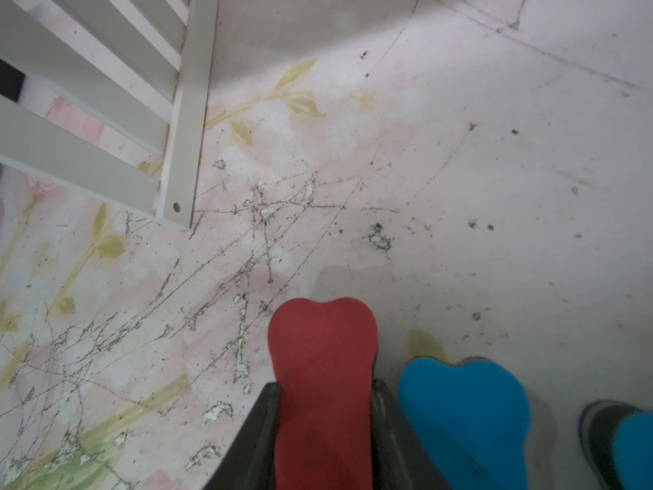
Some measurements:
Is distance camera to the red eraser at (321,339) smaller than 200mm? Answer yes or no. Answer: yes
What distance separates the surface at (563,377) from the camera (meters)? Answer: roughly 0.10m
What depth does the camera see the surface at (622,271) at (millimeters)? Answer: roughly 97mm
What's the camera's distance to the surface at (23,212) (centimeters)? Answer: roughly 24cm
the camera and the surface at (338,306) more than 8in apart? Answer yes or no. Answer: no
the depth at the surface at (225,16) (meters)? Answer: roughly 0.20m
